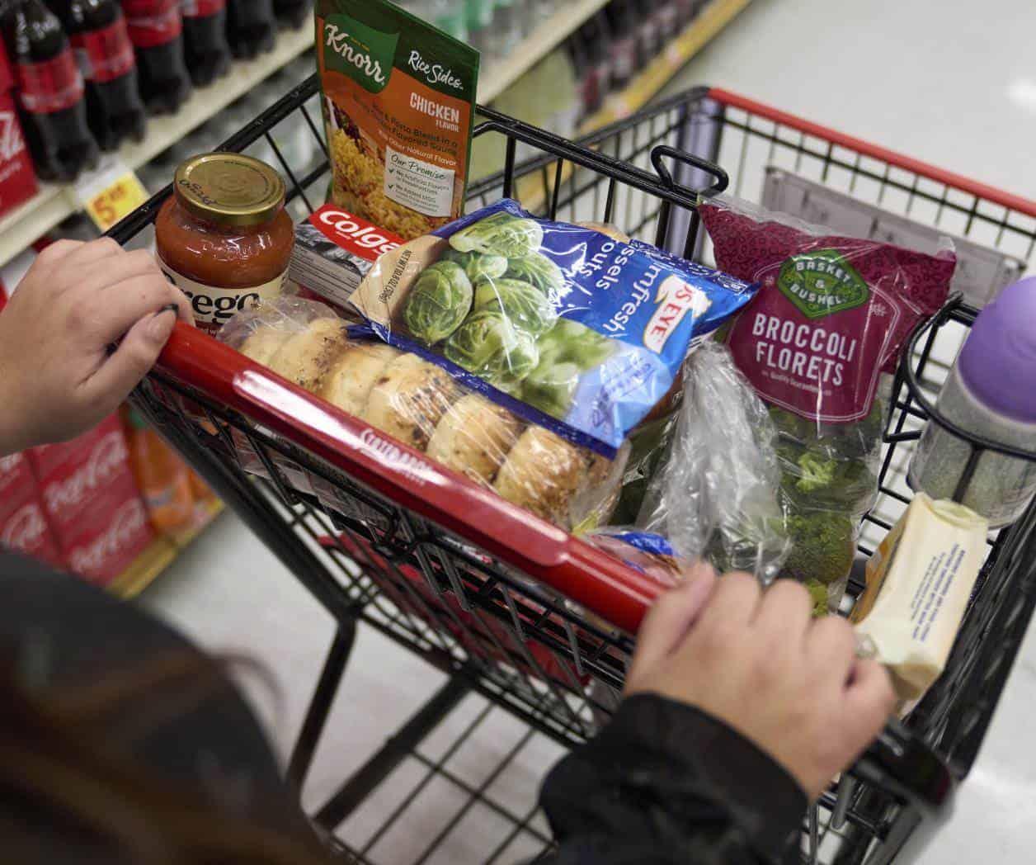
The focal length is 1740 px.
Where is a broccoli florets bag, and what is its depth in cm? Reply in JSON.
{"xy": [824, 364], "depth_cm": 116.3}
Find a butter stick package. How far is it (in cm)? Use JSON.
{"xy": [920, 590], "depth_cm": 103.5}
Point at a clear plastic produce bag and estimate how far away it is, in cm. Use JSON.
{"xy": [720, 474], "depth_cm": 113.6}
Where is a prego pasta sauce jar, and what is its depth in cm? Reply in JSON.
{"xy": [225, 235], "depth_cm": 114.6}
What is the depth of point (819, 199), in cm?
145.4
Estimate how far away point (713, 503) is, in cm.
112.8
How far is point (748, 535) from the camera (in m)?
1.116
